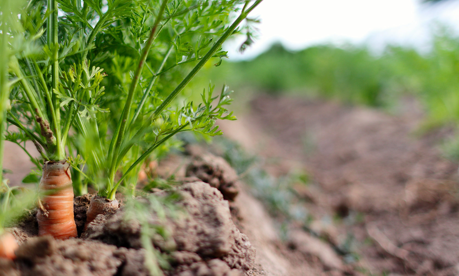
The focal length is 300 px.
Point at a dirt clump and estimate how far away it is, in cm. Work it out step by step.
Location: (214, 173)
Edges: (191, 153), (238, 190)
Span in the image = √((238 - 191)² + (190 - 153)²) = 60 px
Physical span ≈ 7.3 cm
Depth = focal length · physical span / span in the image = 300 · 7.3 / 60 = 36.5 cm
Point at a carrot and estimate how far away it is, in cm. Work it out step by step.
Location: (56, 202)
Edges: (55, 161), (58, 238)
Span in the image = √((58 - 55)² + (238 - 161)²) = 77 px
Physical span ≈ 6.6 cm
Depth = focal length · physical span / span in the image = 300 · 6.6 / 77 = 25.7 cm
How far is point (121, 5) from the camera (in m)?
0.254
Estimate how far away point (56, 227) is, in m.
0.257
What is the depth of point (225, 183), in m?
0.366
